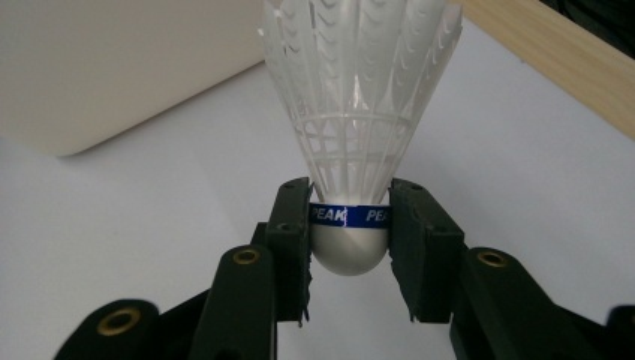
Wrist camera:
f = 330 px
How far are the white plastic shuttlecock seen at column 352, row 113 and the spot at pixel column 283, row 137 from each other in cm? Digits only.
17.4
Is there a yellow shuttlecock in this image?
Nope.
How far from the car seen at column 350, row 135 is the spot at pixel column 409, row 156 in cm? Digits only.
No car in this image.
